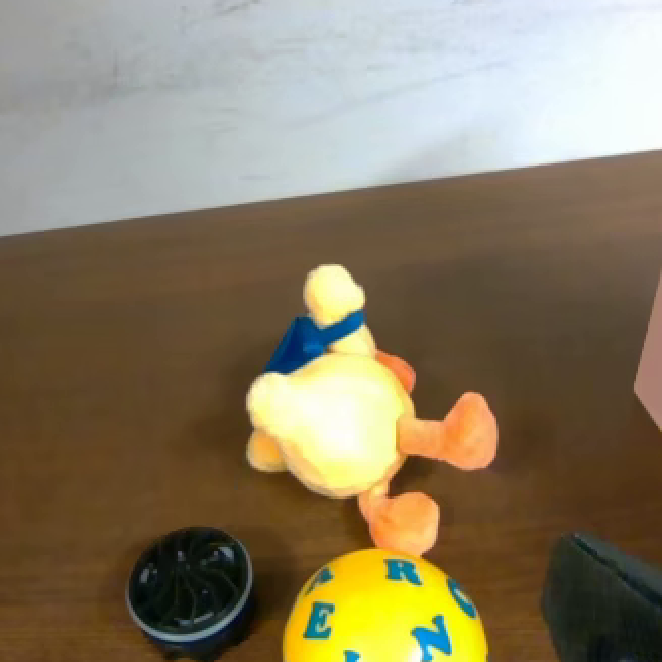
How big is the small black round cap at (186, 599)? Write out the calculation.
Actual size ≈ 5.0 cm
Opposite edges: (144, 630), (249, 555)
Apparent size = √((249 - 144)² + (630 - 555)²) = 129 px
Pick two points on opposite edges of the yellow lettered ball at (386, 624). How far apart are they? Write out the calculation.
Actual size ≈ 6.4 cm
Opposite edges: (287, 624), (481, 624)
Apparent size = 481 - 287 = 194 px
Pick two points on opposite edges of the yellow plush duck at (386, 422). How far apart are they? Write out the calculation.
Actual size ≈ 10.0 cm
Opposite edges: (276, 353), (454, 465)
Apparent size = √((454 - 276)² + (465 - 353)²) = 210 px
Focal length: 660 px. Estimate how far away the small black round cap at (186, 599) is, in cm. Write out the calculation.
Depth = focal length × actual size / apparent size = 660 × 5.0 / 129 = 25.6 cm
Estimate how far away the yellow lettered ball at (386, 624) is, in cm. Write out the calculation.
Depth = focal length × actual size / apparent size = 660 × 6.4 / 194 = 21.8 cm
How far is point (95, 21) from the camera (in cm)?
54.1
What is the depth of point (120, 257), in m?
0.571
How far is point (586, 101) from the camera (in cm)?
55.7
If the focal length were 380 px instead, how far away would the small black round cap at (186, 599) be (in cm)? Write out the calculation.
Depth = focal length × actual size / apparent size = 380 × 5.0 / 129 = 14.7 cm
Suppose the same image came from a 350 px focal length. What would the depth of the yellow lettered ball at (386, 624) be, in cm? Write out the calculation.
Depth = focal length × actual size / apparent size = 350 × 6.4 / 194 = 11.5 cm
